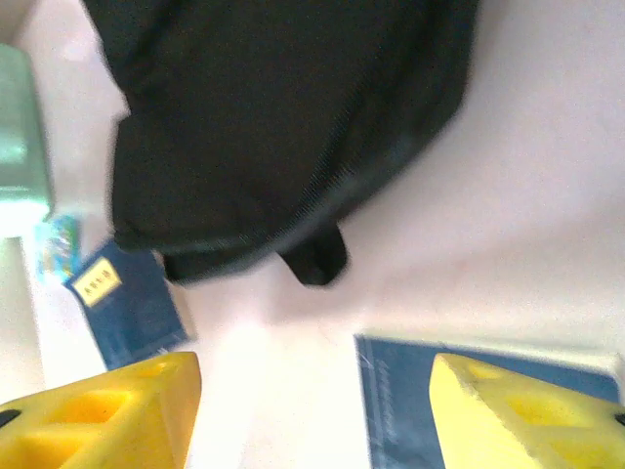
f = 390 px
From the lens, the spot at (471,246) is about 19.9 centimetres away.
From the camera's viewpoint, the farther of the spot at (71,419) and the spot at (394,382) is the spot at (394,382).
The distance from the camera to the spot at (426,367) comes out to 21.2 centimetres.
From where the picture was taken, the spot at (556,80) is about 17.0 centimetres away.
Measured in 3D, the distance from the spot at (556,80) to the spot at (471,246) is 8.5 centimetres.
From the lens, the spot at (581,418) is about 6.4 centimetres away.
